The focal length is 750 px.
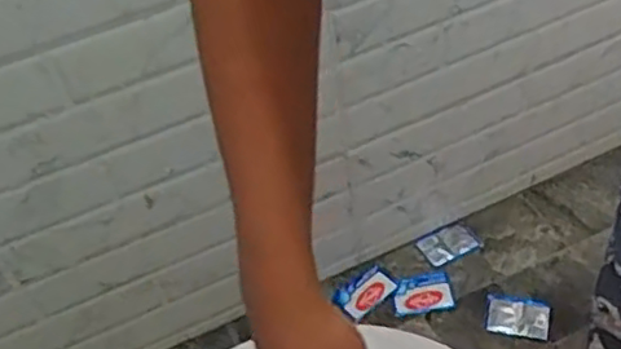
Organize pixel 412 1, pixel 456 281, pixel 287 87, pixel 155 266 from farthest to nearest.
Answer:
pixel 456 281 → pixel 155 266 → pixel 412 1 → pixel 287 87

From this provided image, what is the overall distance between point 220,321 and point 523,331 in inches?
17.50

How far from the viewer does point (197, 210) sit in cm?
95.9

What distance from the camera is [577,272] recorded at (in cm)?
113.7

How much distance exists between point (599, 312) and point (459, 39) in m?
0.39

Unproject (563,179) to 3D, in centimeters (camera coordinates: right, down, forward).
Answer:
(42.8, 0.8, 125.8)

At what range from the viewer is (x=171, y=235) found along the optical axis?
96.5cm

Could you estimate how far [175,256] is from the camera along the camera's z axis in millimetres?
995

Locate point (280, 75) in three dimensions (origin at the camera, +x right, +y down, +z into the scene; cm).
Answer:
(-1.5, -5.0, 37.8)

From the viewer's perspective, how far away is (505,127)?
1115 millimetres

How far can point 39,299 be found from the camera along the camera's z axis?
953 mm

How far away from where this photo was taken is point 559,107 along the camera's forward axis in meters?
1.14

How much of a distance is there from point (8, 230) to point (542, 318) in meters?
0.73

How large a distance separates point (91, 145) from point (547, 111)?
67.6 cm

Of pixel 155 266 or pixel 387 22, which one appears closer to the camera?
pixel 387 22

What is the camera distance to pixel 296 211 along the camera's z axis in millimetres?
384

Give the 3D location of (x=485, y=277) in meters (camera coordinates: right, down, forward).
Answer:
(0.269, 0.158, 1.145)

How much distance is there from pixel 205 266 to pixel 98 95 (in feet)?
1.05

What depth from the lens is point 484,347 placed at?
1058mm

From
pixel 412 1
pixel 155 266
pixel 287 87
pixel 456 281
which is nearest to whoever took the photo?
pixel 287 87

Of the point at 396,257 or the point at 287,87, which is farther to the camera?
the point at 396,257

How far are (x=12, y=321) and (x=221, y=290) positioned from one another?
10.75 inches

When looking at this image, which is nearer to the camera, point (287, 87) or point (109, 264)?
point (287, 87)
